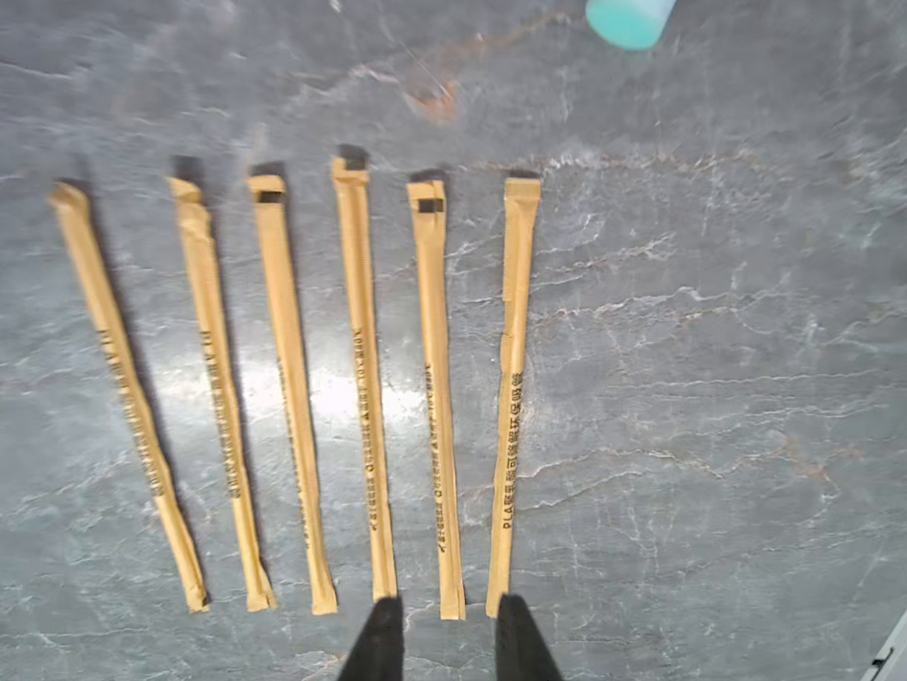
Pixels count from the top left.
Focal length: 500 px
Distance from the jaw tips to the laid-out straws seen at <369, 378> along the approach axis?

0.140 metres.

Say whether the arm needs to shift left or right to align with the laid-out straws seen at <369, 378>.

Left.

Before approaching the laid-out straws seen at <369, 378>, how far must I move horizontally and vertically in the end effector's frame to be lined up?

0.037 metres left, 0.028 metres down.

